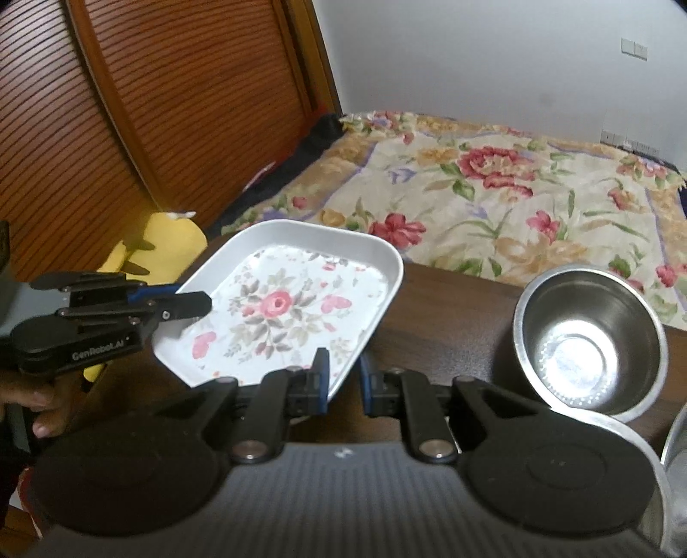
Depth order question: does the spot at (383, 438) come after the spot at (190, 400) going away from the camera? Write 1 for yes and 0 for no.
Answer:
1
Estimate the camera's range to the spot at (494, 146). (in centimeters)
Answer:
About 90.1 cm
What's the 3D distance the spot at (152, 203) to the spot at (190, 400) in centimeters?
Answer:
About 81.3 cm
